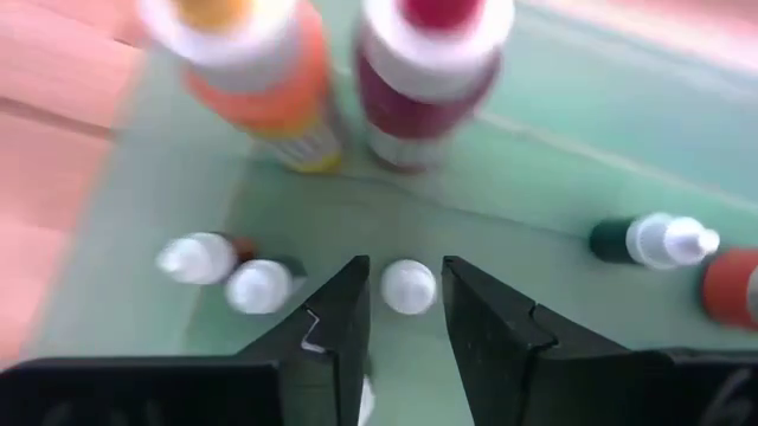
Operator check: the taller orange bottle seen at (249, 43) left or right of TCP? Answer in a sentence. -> The lateral correction needed for the taller orange bottle seen at (249, 43) is to the left.
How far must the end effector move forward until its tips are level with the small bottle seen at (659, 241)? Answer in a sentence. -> Along the tool axis, the small bottle seen at (659, 241) sits beyond the tool tip by 1.5 centimeters.
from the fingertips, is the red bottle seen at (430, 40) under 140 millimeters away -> yes
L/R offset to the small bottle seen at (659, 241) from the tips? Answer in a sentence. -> Seen from the wrist camera, the small bottle seen at (659, 241) is offset from the fingertips by 7.8 centimeters to the right.
